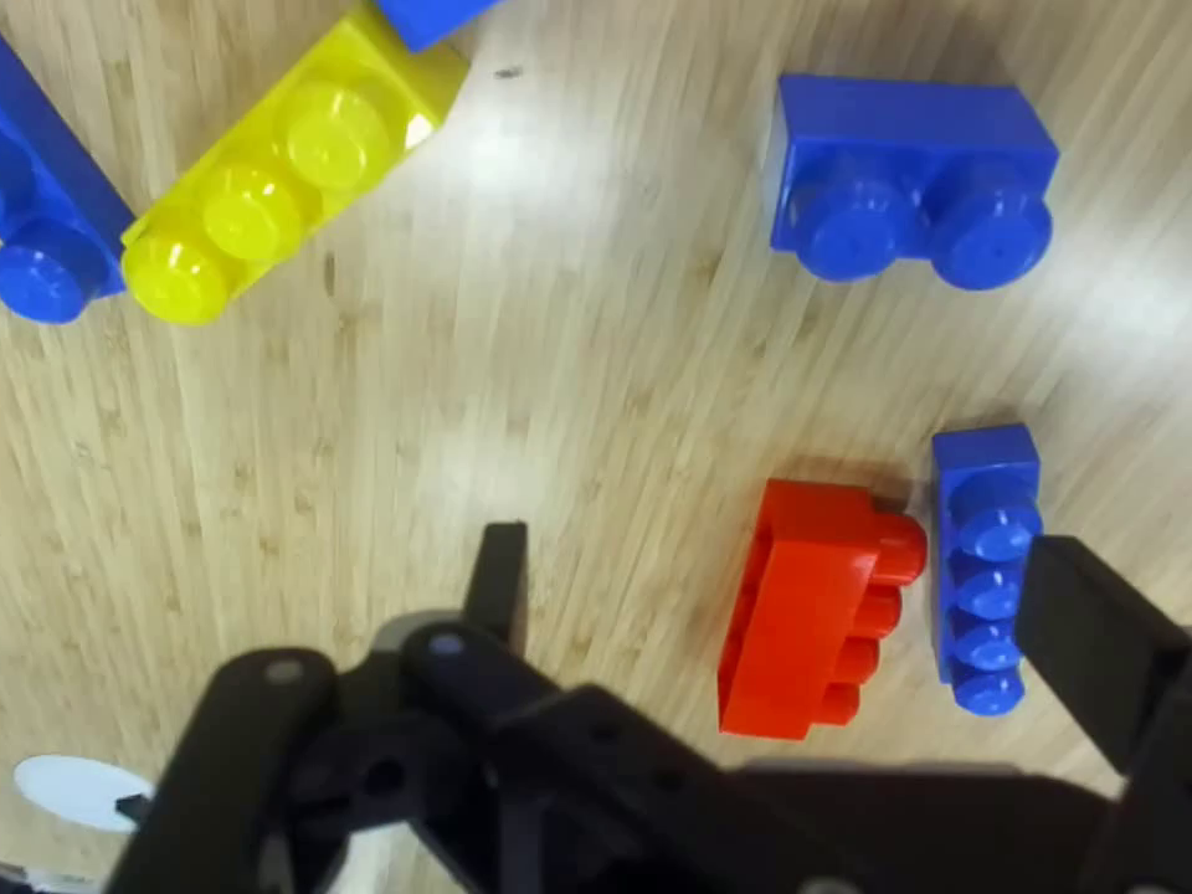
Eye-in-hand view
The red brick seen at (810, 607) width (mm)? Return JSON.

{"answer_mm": 58}

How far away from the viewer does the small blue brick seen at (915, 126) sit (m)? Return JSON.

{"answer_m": 0.216}

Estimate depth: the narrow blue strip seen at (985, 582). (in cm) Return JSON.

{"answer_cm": 31.2}

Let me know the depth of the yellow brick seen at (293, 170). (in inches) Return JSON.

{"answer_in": 8.6}

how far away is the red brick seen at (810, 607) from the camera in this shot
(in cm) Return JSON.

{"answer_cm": 33.5}

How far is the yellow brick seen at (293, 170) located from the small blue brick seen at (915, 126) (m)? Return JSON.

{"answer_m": 0.148}

